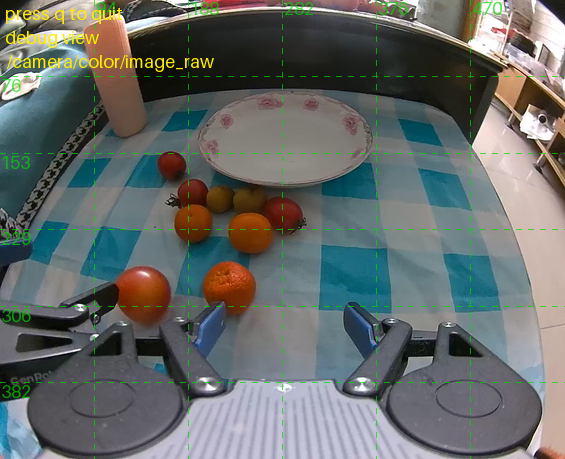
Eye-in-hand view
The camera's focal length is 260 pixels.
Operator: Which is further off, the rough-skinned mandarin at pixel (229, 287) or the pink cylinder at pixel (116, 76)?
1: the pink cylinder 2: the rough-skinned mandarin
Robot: 1
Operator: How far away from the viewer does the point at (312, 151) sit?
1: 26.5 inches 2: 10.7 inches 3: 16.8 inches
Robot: 2
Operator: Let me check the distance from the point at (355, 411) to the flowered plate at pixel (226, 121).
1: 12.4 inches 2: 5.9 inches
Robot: 1
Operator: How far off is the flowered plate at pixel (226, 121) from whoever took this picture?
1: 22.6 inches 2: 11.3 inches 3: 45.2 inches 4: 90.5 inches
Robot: 2
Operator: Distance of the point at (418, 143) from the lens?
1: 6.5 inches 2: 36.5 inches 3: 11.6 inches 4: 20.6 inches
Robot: 3
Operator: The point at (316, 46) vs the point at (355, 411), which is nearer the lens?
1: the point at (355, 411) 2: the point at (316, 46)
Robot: 1
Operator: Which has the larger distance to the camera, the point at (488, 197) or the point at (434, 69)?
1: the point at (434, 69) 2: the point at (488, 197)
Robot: 1
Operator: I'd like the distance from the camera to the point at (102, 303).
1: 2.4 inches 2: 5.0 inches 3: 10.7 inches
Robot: 2
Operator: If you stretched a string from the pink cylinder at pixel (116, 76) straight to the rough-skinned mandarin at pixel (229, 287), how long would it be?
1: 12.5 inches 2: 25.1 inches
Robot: 1
